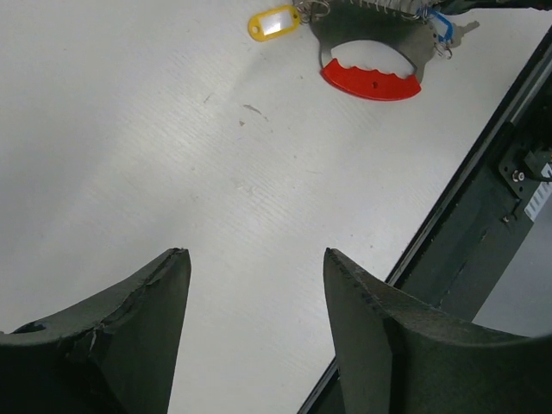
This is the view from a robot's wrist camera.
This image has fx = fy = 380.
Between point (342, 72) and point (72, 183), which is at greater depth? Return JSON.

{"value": "point (342, 72)"}

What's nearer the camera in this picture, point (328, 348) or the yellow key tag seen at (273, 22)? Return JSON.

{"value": "yellow key tag seen at (273, 22)"}

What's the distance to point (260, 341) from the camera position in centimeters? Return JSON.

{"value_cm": 37.2}

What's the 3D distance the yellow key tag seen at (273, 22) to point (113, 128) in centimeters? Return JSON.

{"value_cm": 16.8}

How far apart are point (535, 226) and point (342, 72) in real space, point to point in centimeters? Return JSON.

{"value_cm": 35.6}

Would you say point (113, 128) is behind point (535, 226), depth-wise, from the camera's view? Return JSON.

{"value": false}

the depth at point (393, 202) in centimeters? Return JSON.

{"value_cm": 41.2}

